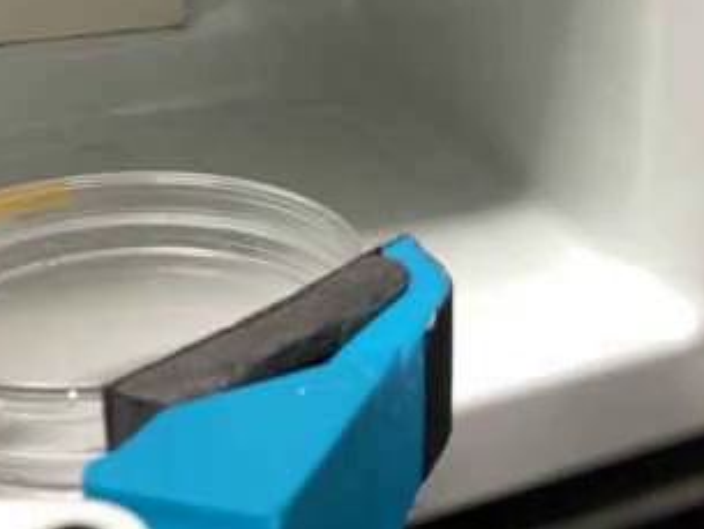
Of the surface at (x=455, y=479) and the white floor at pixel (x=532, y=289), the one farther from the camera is the white floor at pixel (x=532, y=289).
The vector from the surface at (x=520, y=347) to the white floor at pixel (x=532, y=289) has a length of 4.0 cm.
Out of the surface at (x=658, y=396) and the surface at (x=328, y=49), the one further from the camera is the surface at (x=328, y=49).
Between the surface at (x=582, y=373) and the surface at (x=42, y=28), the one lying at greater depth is the surface at (x=42, y=28).
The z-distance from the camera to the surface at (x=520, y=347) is 30.7 cm.
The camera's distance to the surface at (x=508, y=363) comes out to 29.8 cm.
